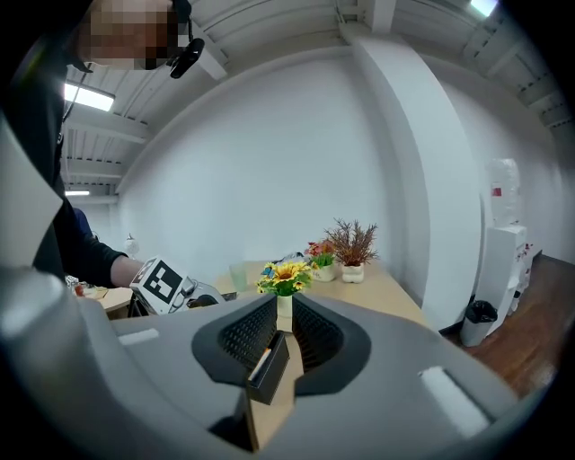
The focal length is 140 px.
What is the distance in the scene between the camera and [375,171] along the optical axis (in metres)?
0.820

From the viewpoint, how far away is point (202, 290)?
0.787 feet

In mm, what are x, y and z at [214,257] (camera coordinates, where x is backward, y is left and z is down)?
(-1303, 764, 310)

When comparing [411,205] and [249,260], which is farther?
[249,260]

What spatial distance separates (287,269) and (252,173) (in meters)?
0.914

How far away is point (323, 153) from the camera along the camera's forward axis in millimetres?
903

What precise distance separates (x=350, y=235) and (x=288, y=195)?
0.612 meters

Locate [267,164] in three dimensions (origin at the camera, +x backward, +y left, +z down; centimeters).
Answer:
(-102.9, 16.2, -50.7)

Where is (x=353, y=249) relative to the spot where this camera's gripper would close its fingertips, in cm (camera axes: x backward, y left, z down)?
(-41.1, -27.6, 3.5)

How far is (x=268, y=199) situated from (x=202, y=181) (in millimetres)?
785

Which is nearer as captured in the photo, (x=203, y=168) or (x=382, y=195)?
(x=382, y=195)

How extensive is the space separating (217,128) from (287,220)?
1191 millimetres

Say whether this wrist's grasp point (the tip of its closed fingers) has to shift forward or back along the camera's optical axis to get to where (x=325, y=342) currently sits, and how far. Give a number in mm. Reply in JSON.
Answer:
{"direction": "back", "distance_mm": 43}

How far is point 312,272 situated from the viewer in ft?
2.077

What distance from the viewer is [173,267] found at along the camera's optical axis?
0.605 feet

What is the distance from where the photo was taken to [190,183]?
128.1 cm

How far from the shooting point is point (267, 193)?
1.057 metres

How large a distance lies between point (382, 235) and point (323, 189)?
0.537m

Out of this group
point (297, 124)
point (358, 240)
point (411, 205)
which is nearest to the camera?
point (358, 240)

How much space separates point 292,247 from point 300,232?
138mm

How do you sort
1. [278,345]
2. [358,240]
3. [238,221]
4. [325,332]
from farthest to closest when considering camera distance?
[238,221] → [358,240] → [278,345] → [325,332]

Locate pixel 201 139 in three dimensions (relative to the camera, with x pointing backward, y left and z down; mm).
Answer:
(-1179, 932, -959)

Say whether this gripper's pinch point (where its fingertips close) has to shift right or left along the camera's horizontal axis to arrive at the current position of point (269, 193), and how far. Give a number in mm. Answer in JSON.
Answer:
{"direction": "left", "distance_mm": 138}

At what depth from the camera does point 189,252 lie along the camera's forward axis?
1418mm

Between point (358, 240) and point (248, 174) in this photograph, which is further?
point (248, 174)

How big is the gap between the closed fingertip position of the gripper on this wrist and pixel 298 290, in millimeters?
356

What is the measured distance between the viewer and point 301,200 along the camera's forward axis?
0.989 meters
